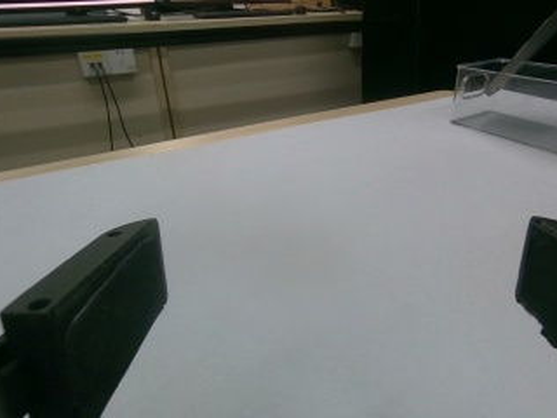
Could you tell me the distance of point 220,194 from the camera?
34.1cm

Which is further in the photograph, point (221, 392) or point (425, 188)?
point (425, 188)

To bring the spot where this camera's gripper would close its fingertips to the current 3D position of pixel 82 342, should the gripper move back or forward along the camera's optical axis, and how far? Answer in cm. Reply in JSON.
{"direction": "back", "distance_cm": 4.7}

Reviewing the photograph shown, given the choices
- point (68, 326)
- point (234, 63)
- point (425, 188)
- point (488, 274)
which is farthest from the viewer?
point (234, 63)

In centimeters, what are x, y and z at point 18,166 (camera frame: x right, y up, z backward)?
(-87.7, 14.5, -133.0)

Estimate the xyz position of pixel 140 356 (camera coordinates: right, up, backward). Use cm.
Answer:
(-6.8, -7.3, -19.1)

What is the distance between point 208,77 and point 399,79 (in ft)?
2.528

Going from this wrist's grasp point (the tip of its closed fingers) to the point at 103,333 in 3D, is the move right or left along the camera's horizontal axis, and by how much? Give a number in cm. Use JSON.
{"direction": "left", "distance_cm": 4.9}

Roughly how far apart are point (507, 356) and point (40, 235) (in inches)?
12.43

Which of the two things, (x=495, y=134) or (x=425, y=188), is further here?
(x=495, y=134)

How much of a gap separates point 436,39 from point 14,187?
1455 mm

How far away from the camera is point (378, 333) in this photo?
0.639 ft

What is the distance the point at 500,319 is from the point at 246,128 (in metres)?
0.450

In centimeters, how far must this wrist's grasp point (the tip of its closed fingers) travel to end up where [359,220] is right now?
18.5

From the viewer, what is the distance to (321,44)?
5.668 ft

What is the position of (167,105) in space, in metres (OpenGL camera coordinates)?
(-0.429, 0.405, -1.506)

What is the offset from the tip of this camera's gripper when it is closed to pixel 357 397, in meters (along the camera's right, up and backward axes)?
(0.018, -0.076, -0.052)

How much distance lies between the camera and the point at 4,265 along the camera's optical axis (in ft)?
0.864

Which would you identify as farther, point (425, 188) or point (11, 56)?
point (11, 56)

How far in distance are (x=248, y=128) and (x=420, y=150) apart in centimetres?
26.4

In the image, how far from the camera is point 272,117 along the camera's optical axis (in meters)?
1.772

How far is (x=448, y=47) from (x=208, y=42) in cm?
88.8

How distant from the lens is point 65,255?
10.66 inches

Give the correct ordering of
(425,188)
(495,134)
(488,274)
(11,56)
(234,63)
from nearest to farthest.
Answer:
(488,274) → (425,188) → (495,134) → (11,56) → (234,63)

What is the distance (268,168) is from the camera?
1.269ft

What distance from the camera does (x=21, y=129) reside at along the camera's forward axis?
4.234 ft

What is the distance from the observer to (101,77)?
4.377 ft
